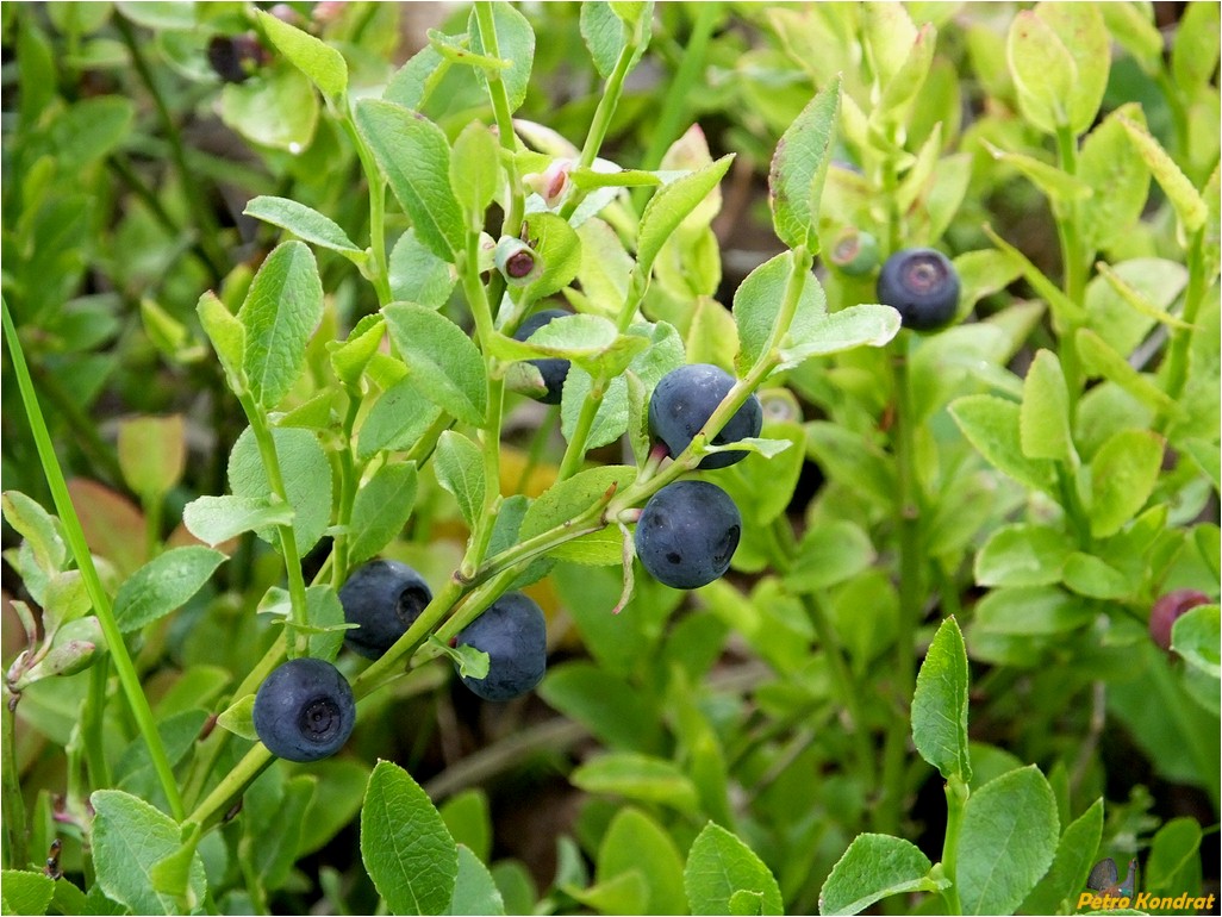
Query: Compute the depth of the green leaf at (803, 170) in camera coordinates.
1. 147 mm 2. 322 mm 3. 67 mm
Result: 1. 147 mm
